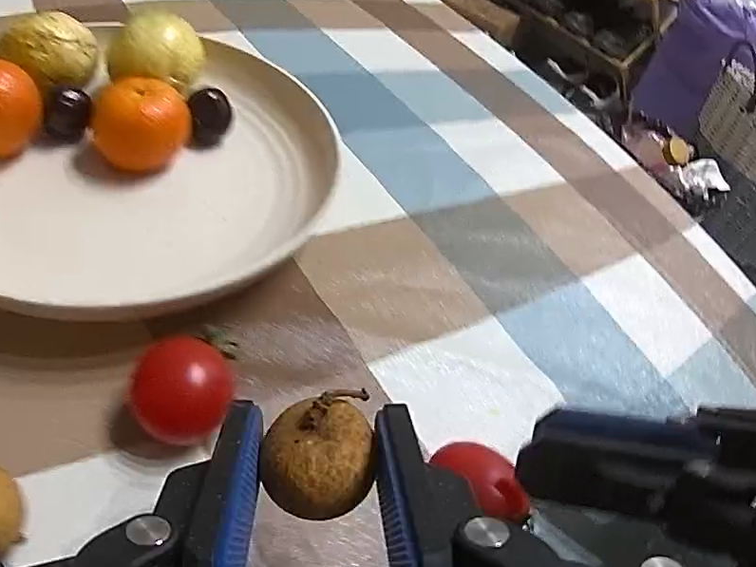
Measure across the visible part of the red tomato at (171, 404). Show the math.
Actual size ≈ 3.2 cm
Endpoints: (154, 440), (205, 340)
Apparent size = √((205 − 154)² + (440 − 340)²) = 112 px
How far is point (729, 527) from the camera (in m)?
0.096
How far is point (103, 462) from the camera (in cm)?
15.6
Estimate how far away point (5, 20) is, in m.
0.328
